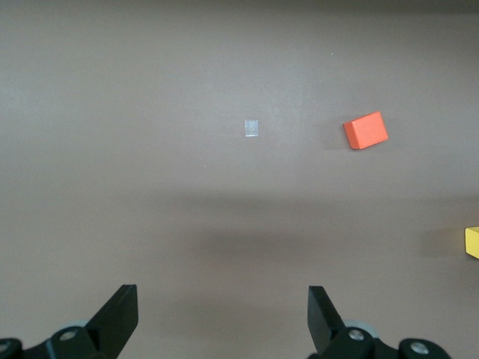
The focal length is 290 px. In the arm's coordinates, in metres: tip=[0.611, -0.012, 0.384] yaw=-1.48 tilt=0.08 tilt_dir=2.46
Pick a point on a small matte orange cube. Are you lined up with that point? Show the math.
Small matte orange cube: pixel (367, 130)
Where the gripper would land: (248, 185)
Offset right in the picture ≈ 0.201 m
Offset up in the picture ≈ 0.097 m
Picture right, in the arm's axes = (cos(yaw), sin(yaw)) = (cos(-1.48), sin(-1.48)) = (0.091, -0.996)
Picture up, in the arm's axes = (-sin(yaw), cos(yaw)) = (0.996, 0.091)
Move = offset right × picture right + offset up × picture up = 0.201 × (0.091, -0.996) + 0.097 × (0.996, 0.091) = (0.115, -0.191) m
New position = tip + move = (0.611, -0.012) + (0.115, -0.191) = (0.726, -0.203) m
Distance to move = √(0.115² + (-0.191)²) = 0.223 m
Lined up (within 0.02 m)? 0.223 ≥ 0.02, so no
